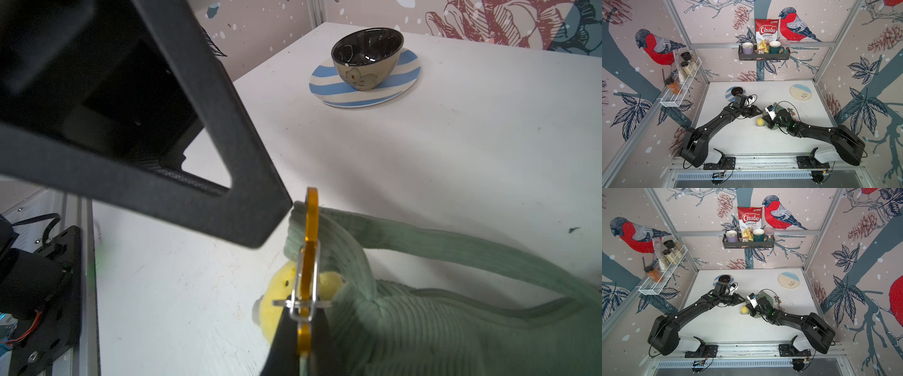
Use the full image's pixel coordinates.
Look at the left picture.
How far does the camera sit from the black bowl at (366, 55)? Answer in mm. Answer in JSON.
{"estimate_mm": 377}
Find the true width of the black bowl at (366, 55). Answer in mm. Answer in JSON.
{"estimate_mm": 107}
